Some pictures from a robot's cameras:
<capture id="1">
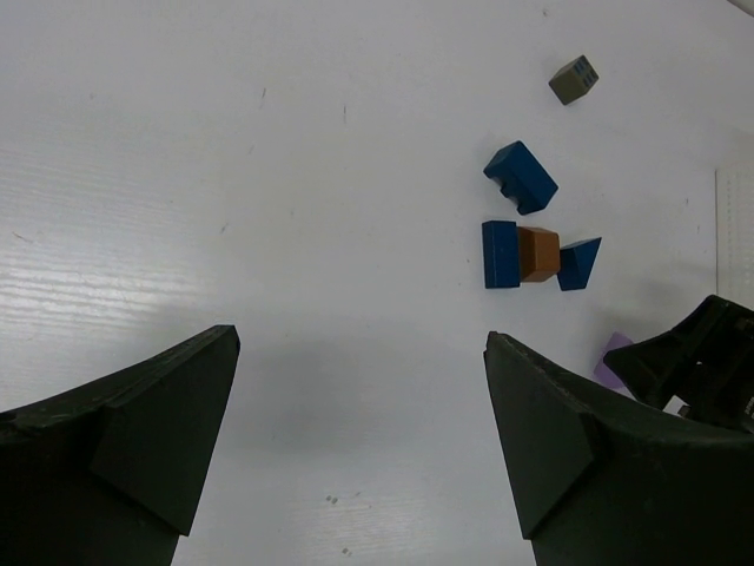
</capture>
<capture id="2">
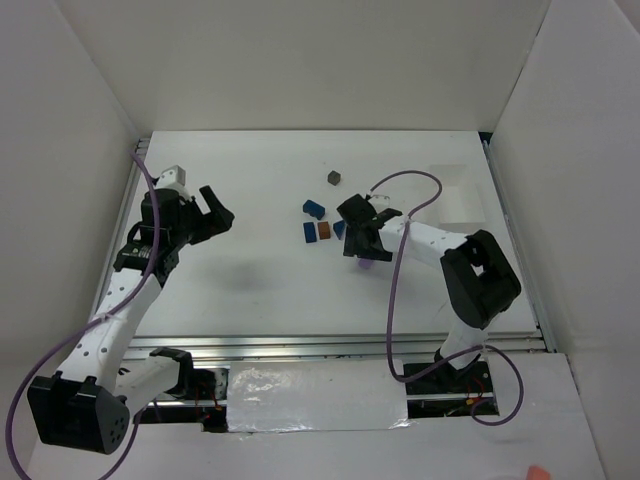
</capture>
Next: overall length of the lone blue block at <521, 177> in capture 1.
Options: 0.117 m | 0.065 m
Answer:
0.065 m
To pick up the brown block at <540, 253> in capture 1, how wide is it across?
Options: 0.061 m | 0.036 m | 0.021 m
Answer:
0.036 m
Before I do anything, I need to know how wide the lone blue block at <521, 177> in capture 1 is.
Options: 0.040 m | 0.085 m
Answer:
0.040 m
